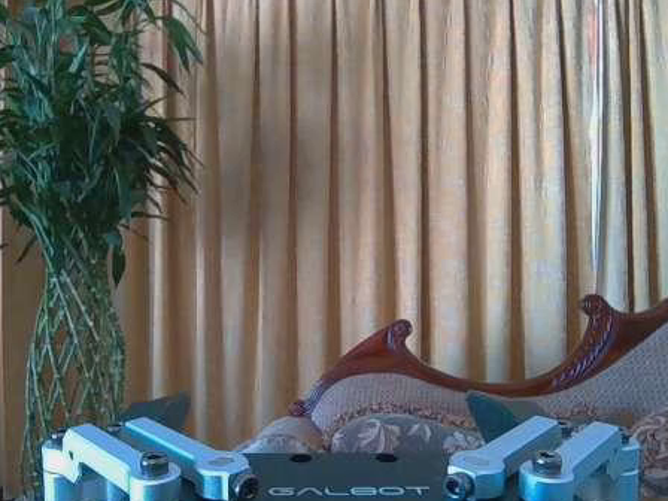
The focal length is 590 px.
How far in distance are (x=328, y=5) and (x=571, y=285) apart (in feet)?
4.84

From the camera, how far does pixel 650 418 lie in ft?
4.91

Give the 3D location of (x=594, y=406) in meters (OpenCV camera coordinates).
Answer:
(0.704, 0.424, 1.618)

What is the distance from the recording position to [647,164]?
2265 mm

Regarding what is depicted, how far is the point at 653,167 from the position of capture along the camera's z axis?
7.428ft

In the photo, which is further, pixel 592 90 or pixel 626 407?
pixel 592 90

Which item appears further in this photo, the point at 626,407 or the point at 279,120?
the point at 279,120

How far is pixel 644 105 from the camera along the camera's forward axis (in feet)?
7.47

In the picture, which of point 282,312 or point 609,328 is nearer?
point 609,328

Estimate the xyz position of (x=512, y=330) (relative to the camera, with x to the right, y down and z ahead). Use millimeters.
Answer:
(681, 308, 2289)

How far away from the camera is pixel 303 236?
2.43 m

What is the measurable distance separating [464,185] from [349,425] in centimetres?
114.8

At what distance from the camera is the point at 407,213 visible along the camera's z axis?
7.720ft

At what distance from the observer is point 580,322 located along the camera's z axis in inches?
87.37

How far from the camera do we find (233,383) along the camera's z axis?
243.9cm

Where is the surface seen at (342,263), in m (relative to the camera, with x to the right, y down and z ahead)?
(0.030, 0.053, 2.404)

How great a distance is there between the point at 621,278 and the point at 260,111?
5.096 feet

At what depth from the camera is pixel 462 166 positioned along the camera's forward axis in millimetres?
2326

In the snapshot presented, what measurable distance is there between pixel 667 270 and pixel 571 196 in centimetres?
44.7

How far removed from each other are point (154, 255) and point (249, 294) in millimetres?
451

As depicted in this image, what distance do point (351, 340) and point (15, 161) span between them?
1.36 meters
